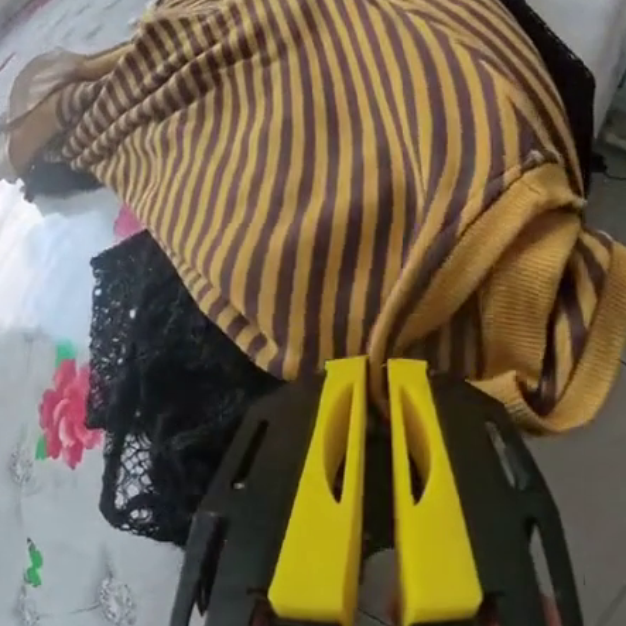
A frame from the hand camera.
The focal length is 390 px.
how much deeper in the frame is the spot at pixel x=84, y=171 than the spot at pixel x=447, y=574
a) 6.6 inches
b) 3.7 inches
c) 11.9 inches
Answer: c
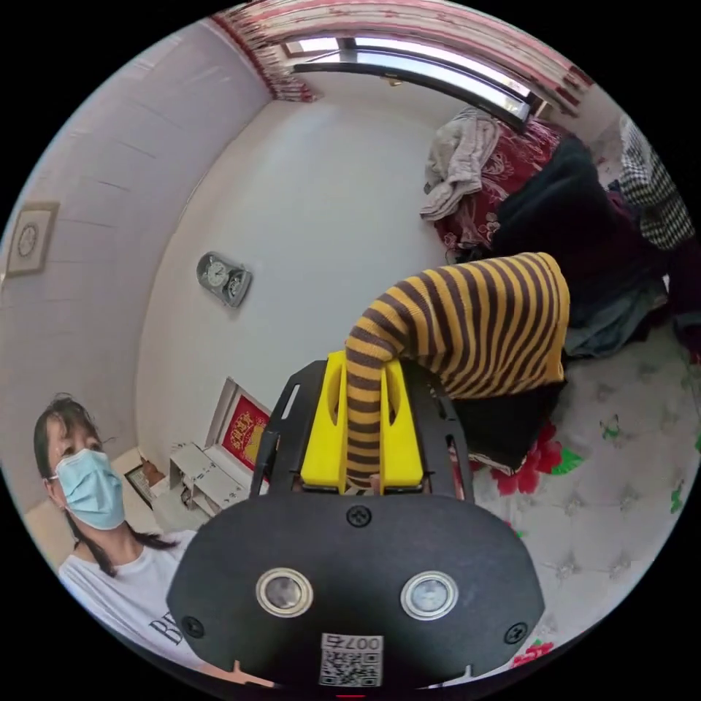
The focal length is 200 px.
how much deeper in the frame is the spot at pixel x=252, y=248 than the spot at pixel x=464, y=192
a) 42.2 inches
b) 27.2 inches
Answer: b
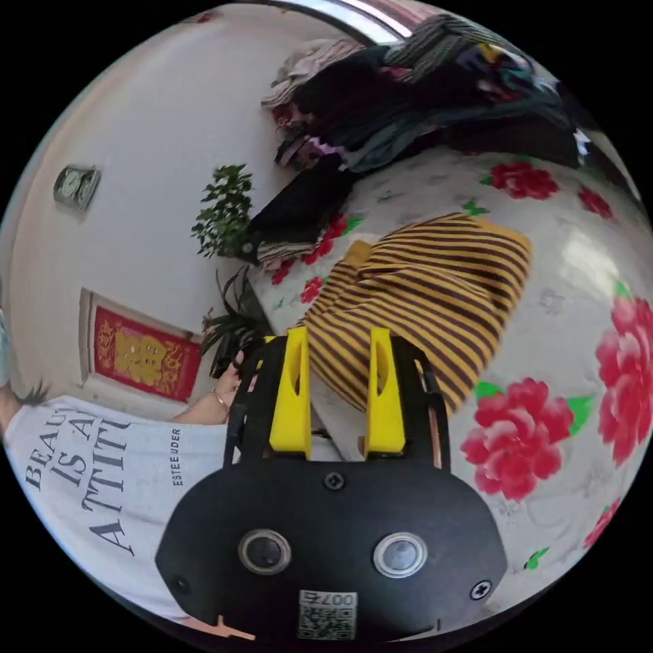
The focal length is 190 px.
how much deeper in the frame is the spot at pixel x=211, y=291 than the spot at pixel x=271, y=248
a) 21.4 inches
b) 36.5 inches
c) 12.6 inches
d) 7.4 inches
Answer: a
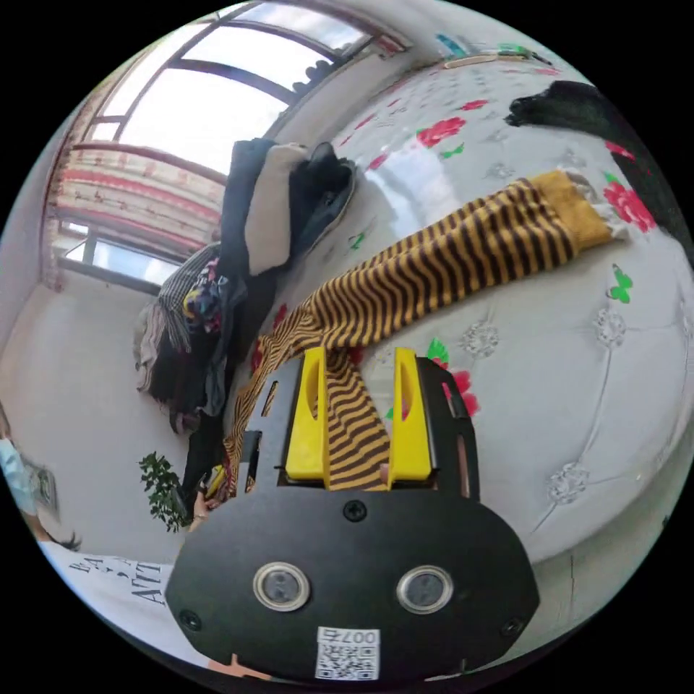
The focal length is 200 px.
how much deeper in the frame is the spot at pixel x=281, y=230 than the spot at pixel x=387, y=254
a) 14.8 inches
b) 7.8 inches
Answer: b
